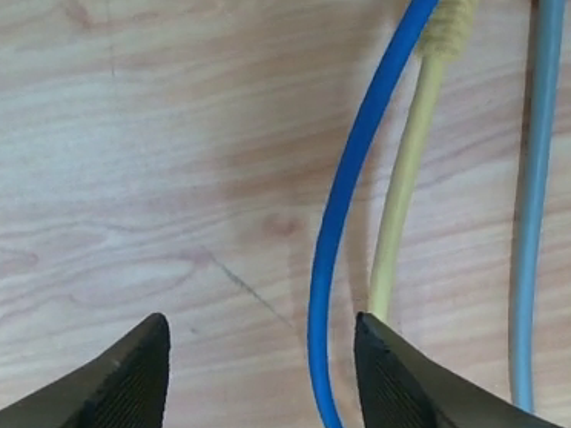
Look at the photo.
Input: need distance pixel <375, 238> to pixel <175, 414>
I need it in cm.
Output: About 10.0 centimeters.
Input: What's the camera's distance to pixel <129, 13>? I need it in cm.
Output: That's 16.8 centimeters.
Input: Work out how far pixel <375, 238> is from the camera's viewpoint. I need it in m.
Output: 0.194 meters.
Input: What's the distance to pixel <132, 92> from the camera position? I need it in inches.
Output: 6.9 inches or so.
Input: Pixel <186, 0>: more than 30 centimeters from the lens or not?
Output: nope
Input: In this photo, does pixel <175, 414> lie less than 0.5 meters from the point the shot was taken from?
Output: yep
